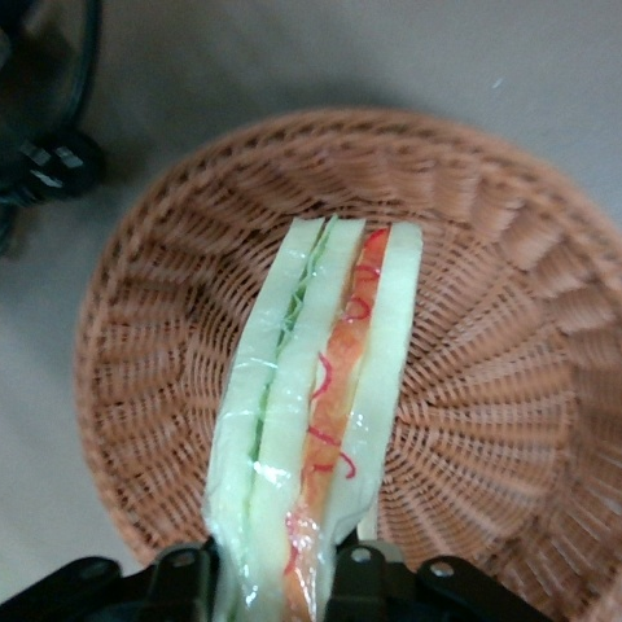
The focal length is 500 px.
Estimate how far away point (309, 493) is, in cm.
12.7
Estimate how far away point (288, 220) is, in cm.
26.0
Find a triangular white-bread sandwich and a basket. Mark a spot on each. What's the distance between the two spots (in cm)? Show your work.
Triangular white-bread sandwich: at (309, 402), depth ≈ 13.6 cm
Basket: at (542, 456), depth ≈ 25.4 cm
Offset in the image plane ≈ 11.8 cm
Depth offset = 25.4 − 13.6 = 11.8 cm
Total distance = √(offset in the image plane² + depth offset²) = √(11.8² + 11.8²) = 16.7 cm
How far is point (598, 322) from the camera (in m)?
0.212
